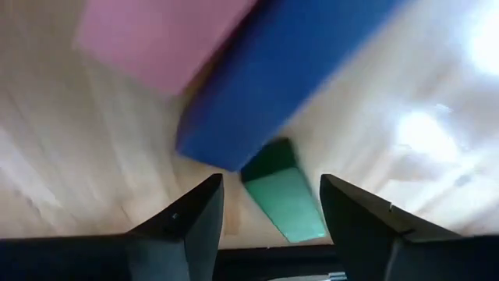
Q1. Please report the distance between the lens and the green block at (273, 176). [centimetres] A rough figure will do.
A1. ~10cm

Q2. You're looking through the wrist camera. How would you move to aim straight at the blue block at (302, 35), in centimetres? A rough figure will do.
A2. 0cm right and 6cm up

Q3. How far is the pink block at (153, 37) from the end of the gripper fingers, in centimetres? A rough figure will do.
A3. ~8cm

